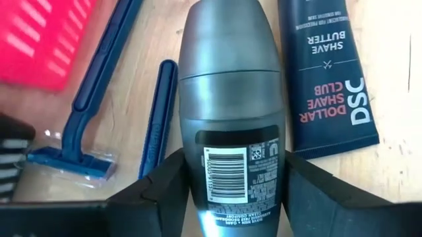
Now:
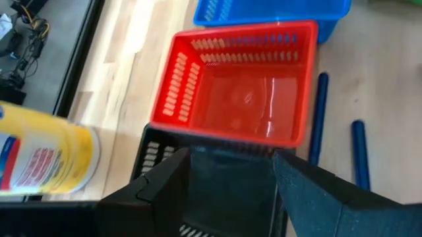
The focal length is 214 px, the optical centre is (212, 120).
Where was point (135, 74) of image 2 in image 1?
out of view
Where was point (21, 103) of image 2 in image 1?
out of view
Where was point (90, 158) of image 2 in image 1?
out of view
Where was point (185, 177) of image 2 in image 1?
on the gripper
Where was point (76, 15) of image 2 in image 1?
out of view
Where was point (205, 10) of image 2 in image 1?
out of view
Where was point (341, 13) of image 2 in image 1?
out of view
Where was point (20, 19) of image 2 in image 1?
out of view
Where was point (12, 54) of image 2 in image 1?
out of view
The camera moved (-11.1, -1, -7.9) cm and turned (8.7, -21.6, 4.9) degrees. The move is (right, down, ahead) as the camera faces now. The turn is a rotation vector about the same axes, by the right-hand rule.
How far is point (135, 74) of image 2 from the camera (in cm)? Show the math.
Match in image 1: out of view, so can't triangulate
Depth by eye ≈ 34.3 cm
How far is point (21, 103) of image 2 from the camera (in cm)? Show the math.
Match in image 1: out of view, so can't triangulate
Depth by eye ≈ 218.6 cm
